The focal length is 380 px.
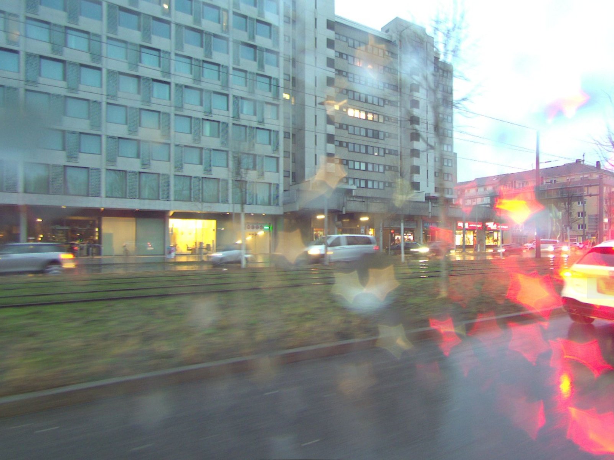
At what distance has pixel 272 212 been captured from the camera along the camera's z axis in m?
42.9

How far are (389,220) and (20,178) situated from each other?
3995 cm

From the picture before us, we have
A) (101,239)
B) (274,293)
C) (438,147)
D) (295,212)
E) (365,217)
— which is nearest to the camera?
(438,147)

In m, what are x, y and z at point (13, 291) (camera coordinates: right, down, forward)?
(-6.78, 1.36, 8.66)

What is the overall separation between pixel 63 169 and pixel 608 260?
36.3 meters

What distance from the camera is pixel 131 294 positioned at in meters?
8.13

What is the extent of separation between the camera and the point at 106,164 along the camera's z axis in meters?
32.9

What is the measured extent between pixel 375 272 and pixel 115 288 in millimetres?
8575

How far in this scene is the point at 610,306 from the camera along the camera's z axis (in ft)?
17.5

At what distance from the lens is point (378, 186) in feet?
213

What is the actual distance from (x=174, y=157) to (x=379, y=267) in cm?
2649

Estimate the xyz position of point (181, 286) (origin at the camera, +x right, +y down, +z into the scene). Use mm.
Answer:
(-3270, 1408, 9815)

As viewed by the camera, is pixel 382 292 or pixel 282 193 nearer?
pixel 382 292

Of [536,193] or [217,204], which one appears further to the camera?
[536,193]

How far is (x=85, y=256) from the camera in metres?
33.8

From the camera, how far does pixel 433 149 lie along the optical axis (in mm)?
8046

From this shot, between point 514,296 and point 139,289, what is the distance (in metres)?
8.63

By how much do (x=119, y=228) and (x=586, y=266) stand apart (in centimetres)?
3680

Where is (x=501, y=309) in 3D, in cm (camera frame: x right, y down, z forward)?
(356, 140, 695)

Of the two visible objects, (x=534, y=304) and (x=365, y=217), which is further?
(x=365, y=217)

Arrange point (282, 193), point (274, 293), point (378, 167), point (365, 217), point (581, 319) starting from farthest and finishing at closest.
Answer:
1. point (378, 167)
2. point (365, 217)
3. point (282, 193)
4. point (274, 293)
5. point (581, 319)

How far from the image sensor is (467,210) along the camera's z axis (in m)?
56.8

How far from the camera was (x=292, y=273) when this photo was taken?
1335 cm
